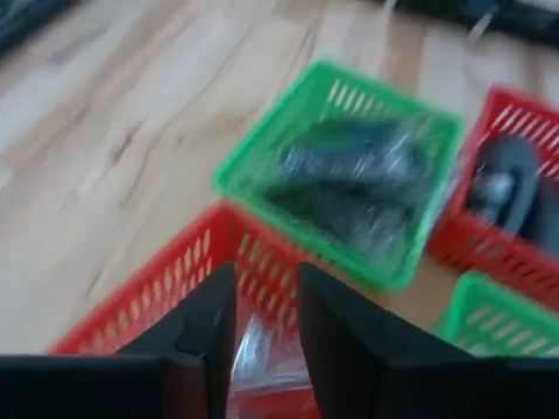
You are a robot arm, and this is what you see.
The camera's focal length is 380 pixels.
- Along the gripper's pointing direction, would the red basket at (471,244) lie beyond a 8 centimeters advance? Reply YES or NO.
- YES.
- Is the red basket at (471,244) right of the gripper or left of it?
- To bring the tool in line with the red basket at (471,244), nudge it right.
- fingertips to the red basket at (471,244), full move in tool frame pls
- The hand-frame displacement from the fingertips to the red basket at (471,244) is 12.8 centimeters right, 3.8 centimeters down and 10.5 centimeters forward.
